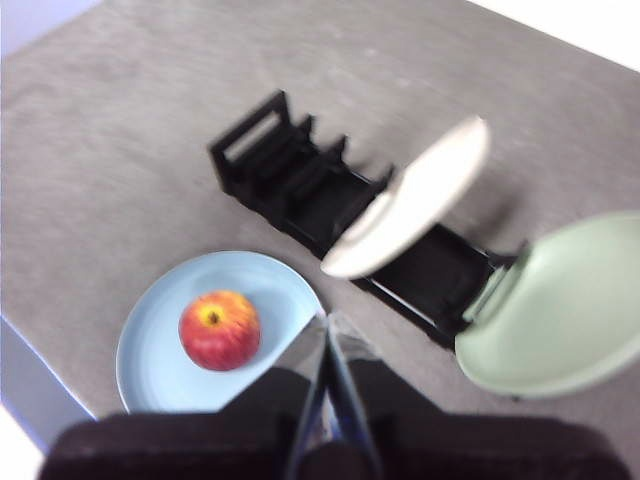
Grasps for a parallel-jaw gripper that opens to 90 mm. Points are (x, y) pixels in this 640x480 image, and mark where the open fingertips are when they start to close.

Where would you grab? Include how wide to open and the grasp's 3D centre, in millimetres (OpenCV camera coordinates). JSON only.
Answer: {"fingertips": [[178, 362], [263, 306]], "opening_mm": 90, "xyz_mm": [-98, 89, 420]}

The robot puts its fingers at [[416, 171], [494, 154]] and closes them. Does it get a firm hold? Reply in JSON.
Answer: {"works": false, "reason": "slips"}

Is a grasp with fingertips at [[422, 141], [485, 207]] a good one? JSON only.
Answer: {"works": true}

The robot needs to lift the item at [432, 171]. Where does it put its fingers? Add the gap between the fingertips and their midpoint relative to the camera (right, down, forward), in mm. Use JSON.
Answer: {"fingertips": [[401, 167], [456, 214]], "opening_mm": 60, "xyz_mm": [79, -38, 356]}

